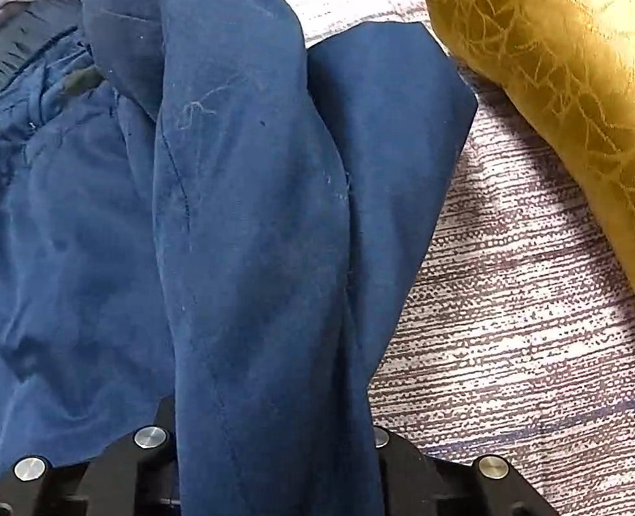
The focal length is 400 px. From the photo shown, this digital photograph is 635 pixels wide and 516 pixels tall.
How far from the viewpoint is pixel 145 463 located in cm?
6.8

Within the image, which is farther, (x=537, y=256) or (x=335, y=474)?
(x=537, y=256)

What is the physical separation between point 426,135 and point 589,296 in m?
0.115

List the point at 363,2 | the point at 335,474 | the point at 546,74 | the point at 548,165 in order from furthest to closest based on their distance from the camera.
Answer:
the point at 363,2 > the point at 548,165 > the point at 546,74 > the point at 335,474

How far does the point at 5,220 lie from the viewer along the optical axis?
0.627ft

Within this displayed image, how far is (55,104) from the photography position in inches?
8.06

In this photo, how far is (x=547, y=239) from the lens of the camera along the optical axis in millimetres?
163

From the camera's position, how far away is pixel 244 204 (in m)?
0.077

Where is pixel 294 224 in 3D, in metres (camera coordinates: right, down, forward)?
(-0.004, -0.007, 0.078)

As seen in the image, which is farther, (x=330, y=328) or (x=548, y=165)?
(x=548, y=165)

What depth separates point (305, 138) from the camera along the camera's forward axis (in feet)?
0.273

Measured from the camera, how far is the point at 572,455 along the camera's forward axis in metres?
0.133

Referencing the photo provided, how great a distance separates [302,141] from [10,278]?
0.192m

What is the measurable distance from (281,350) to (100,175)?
0.163 m

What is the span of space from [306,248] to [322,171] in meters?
0.018

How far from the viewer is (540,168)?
0.173 meters

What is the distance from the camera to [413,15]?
21.8cm

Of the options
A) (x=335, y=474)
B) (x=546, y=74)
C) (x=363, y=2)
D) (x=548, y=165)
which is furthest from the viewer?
(x=363, y=2)

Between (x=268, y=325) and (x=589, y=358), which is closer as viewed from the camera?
(x=268, y=325)

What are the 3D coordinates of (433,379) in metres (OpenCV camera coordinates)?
(0.051, 0.051, 0.161)

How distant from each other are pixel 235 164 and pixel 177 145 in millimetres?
15

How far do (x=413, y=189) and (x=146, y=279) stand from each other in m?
0.116

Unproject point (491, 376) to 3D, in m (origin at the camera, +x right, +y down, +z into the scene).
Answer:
(0.075, 0.049, 0.155)
